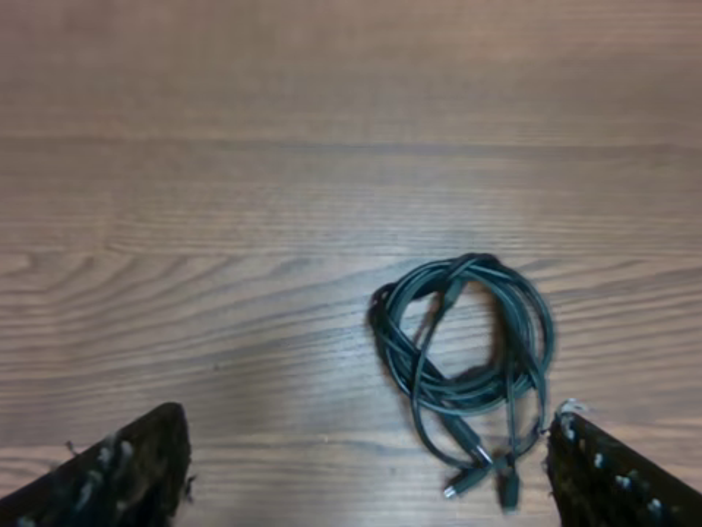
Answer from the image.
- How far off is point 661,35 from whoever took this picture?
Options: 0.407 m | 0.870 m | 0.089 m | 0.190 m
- 0.407 m
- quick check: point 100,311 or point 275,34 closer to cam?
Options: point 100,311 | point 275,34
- point 100,311
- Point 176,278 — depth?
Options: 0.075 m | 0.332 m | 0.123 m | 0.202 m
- 0.332 m
